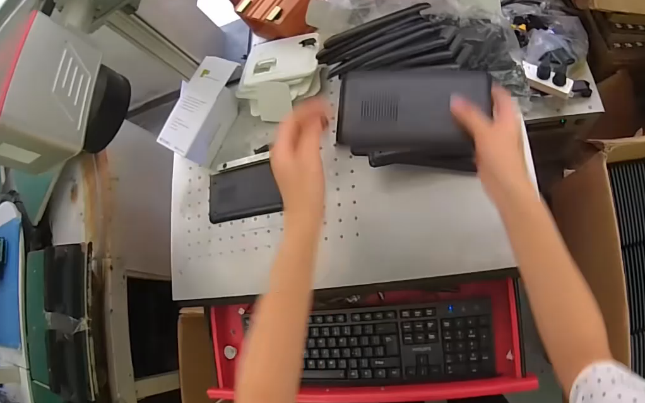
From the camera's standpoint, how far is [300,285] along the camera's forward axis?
366 millimetres

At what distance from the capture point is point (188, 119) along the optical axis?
2.163 ft

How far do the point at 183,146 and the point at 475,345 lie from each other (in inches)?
23.14

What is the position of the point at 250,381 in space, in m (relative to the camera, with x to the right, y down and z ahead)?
(-0.075, 0.171, 0.342)

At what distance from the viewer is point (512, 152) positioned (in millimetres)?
327

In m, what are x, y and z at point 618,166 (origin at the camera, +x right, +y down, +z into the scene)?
(0.568, -0.085, 0.591)

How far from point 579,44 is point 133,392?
1.479 metres

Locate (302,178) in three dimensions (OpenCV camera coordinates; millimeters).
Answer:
(-19, -22, 364)

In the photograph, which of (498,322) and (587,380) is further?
(498,322)

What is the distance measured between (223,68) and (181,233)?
1.019 ft

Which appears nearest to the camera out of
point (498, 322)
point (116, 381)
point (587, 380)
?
point (587, 380)

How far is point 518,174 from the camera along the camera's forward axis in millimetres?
327

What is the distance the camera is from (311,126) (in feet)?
1.223

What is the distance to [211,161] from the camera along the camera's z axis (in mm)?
713

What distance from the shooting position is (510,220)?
13.32 inches

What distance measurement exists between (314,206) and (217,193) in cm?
36.1

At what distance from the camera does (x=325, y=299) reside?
638mm

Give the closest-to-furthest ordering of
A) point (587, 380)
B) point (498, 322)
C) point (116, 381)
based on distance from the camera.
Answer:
point (587, 380) → point (498, 322) → point (116, 381)

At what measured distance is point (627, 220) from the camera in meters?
0.578

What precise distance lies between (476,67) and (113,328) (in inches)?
40.30

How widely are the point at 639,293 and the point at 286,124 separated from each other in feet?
2.421

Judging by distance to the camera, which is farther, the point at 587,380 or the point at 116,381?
the point at 116,381
